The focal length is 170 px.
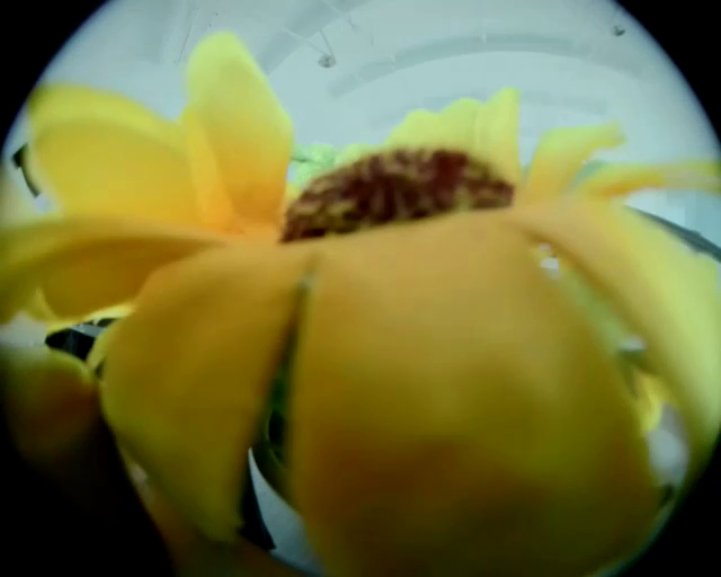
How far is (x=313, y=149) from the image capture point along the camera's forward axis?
226.5cm

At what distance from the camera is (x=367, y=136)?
2.953m

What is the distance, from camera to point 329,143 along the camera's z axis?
2488 mm

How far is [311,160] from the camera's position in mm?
2309

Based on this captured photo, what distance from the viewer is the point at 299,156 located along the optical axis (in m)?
2.123

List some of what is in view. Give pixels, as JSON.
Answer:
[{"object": "petals", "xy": [371, 337]}]
